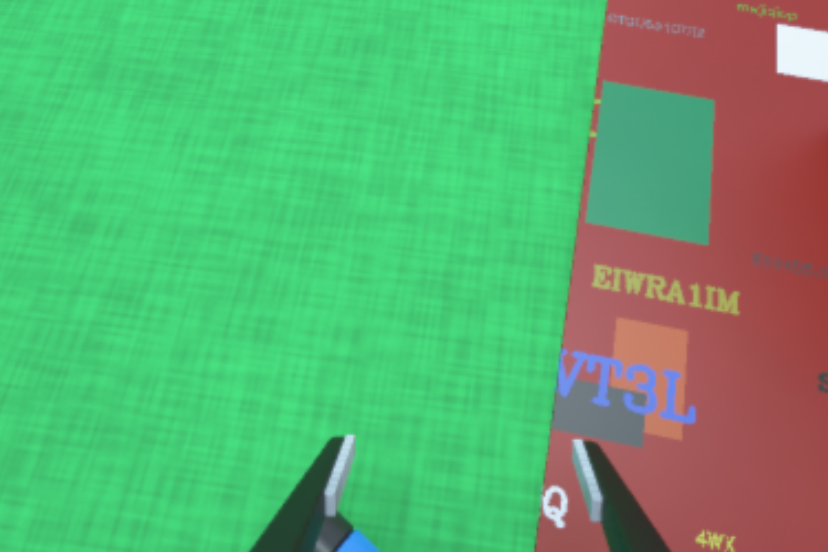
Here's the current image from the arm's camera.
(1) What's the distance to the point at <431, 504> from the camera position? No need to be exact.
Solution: around 6 inches
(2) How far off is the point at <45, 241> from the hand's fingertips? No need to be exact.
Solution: around 5 inches
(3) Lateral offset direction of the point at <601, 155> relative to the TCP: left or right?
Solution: right
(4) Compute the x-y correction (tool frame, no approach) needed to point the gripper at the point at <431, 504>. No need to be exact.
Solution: 0 inches to the left; 1 inch down
